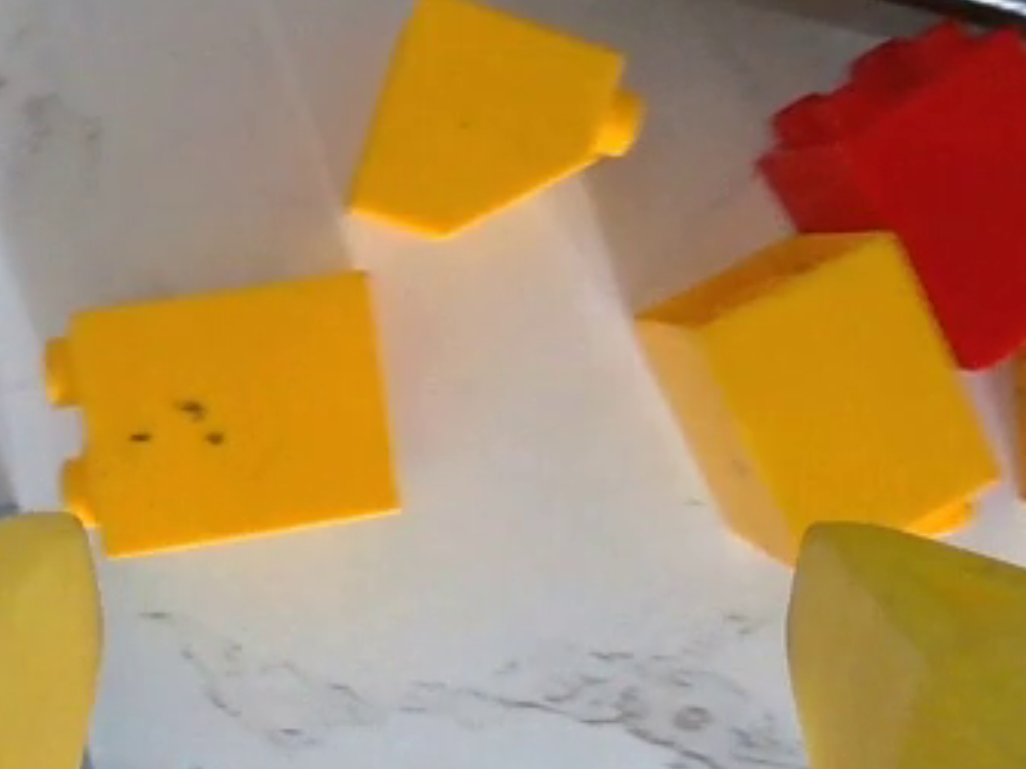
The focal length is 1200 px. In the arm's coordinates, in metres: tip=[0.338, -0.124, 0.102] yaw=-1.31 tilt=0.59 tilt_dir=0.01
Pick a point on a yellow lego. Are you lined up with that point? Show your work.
Yellow lego: pixel (503, 105)
Going straight down, the gripper lands at: (373, 463)
Error right in the picture ≈ 0.017 m
Error up in the picture ≈ 0.047 m
Picture right, in the arm's axes = (cos(yaw), sin(yaw)) = (cos(-1.31), sin(-1.31)) = (0.258, -0.966)
Picture up, in the arm's axes = (-sin(yaw), cos(yaw)) = (0.966, 0.258)
Move = error right * picture right + error up * picture up = 0.017 * (0.258, -0.966) + 0.047 * (0.966, 0.258) = (0.050, -0.004) m
Goal = tip + move = (0.338, -0.124) + (0.050, -0.004) = (0.388, -0.128) m
Length of the move = sqrt(0.050^2 + (-0.004)^2) = 0.050 m
Lined up (within 0.02 m)? 0.050 >= 0.02, so no
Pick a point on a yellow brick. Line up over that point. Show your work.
Yellow brick: pixel (237, 421)
Going straight down, the gripper lands at: (373, 463)
Error right in the picture ≈ -0.017 m
Error up in the picture ≈ 0.006 m
Picture right, in the arm's axes = (cos(yaw), sin(yaw)) = (cos(-1.31), sin(-1.31)) = (0.258, -0.966)
Picture up, in the arm's axes = (-sin(yaw), cos(yaw)) = (0.966, 0.258)
Move = error right * picture right + error up * picture up = -0.017 * (0.258, -0.966) + 0.006 * (0.966, 0.258) = (0.001, 0.018) m
Goal = tip + move = (0.338, -0.124) + (0.001, 0.018) = (0.339, -0.106) m
Length of the move = sqrt(0.001^2 + 0.018^2) = 0.018 m
Lined up before the move (within 0.02 m)? 0.018 < 0.02, so yes
